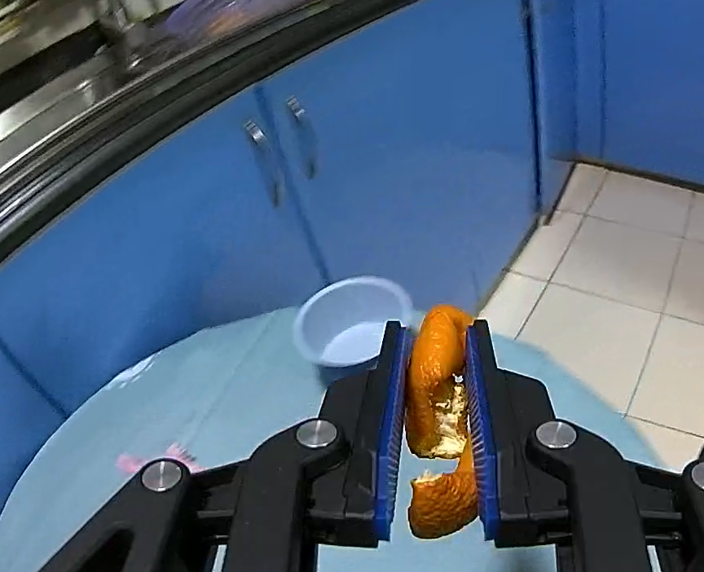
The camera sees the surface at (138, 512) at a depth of 2.5 in.
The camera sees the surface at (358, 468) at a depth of 3.0 in.
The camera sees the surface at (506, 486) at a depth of 2.7 in.
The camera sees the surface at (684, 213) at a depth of 48.4 in.
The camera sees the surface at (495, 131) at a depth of 38.6 in.
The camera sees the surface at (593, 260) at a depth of 47.6 in.
